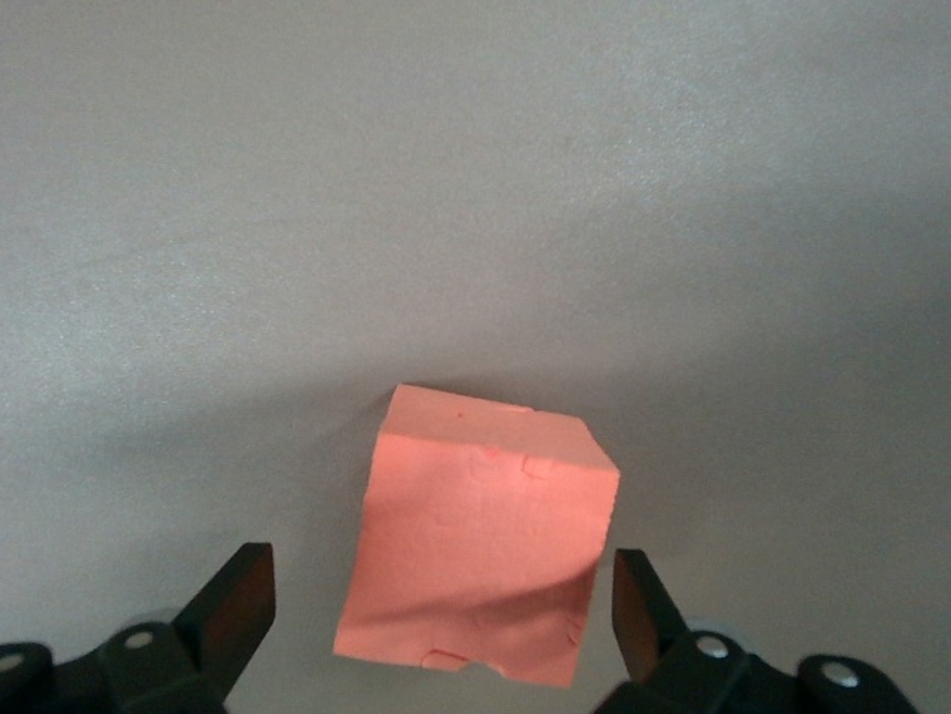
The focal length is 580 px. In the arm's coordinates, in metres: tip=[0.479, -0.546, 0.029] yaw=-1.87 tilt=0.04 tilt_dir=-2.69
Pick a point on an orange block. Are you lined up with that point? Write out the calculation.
Orange block: at (476, 545)
Where the gripper would land: (444, 581)
Error right in the picture ≈ 0.009 m
Error up in the picture ≈ 0.022 m
Picture right, in the arm's axes = (cos(yaw), sin(yaw)) = (cos(-1.87), sin(-1.87)) = (-0.295, -0.956)
Picture up, in the arm's axes = (-sin(yaw), cos(yaw)) = (0.956, -0.295)
Move = error right × picture right + error up × picture up = 0.009 × (-0.295, -0.956) + 0.022 × (0.956, -0.295) = (0.018, -0.015) m
Goal = tip + move = (0.479, -0.546) + (0.018, -0.015) = (0.497, -0.561) m
Distance to move = √(0.018² + (-0.015)²) = 0.023 m
Lined up (within 0.02 m)? 0.023 ≥ 0.02, so no
